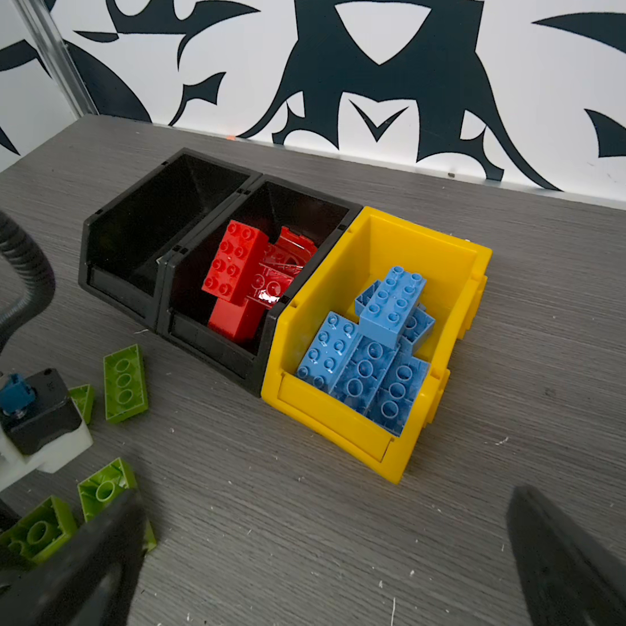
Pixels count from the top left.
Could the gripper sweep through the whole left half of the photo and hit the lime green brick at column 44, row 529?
yes

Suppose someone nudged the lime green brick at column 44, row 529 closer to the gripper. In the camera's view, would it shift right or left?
right

